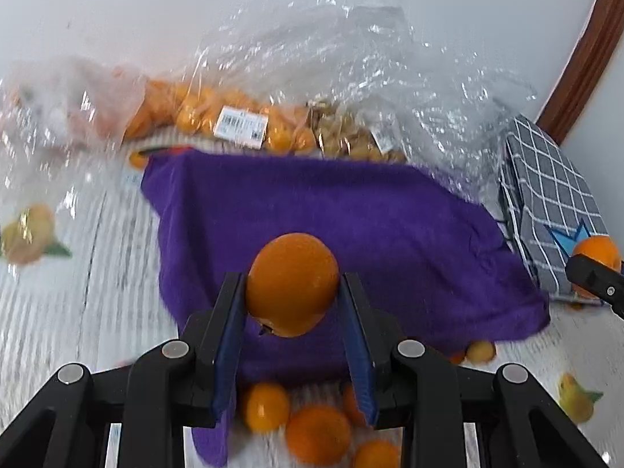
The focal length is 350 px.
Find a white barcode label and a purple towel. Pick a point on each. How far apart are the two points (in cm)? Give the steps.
White barcode label: at (241, 127), depth: about 39.6 cm
Purple towel: at (432, 259), depth: about 32.6 cm
Offset in the image plane: about 24.2 cm
Depth offset = 39.6 - 32.6 = 7.0 cm
Distance = sqrt(offset in the image plane^2 + depth offset^2) = sqrt(24.2^2 + 7.0^2) = 25.2 cm
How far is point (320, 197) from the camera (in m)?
0.364
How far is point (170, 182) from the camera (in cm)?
29.6
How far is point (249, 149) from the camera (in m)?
0.401
